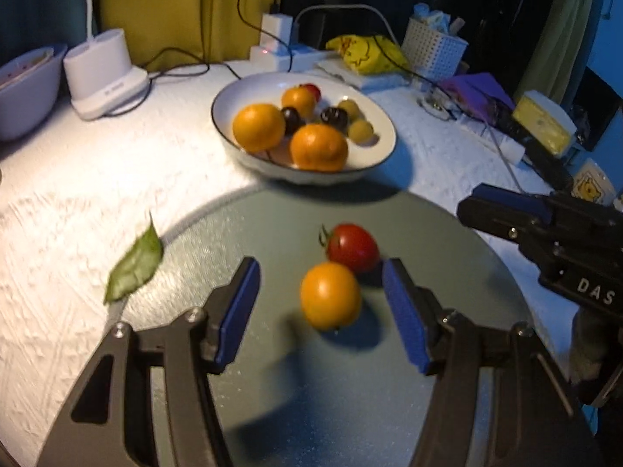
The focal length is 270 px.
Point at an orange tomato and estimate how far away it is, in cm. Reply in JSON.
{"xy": [330, 295], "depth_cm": 12.5}
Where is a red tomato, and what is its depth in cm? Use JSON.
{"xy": [353, 247], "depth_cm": 15.3}
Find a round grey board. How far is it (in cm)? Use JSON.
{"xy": [430, 230], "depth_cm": 20.8}
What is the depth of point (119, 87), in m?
0.23
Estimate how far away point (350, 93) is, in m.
0.30
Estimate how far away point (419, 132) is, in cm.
32.3
